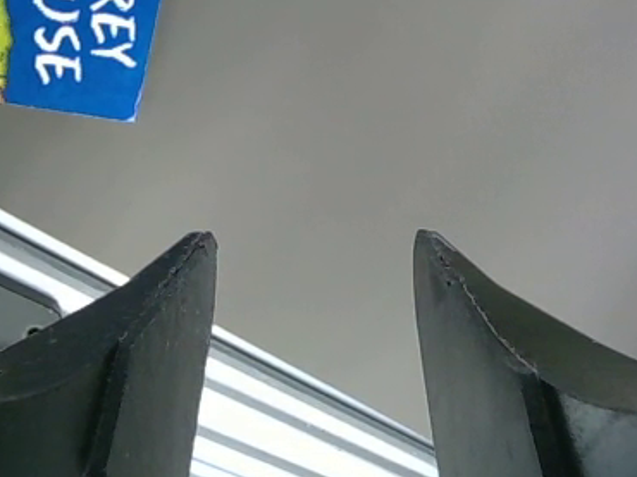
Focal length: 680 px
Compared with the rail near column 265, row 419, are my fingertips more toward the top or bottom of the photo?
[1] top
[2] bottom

[1]

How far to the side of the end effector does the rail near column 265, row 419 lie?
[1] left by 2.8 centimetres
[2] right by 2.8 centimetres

[1]

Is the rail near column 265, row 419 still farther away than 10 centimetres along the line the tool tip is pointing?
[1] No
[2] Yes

[1]

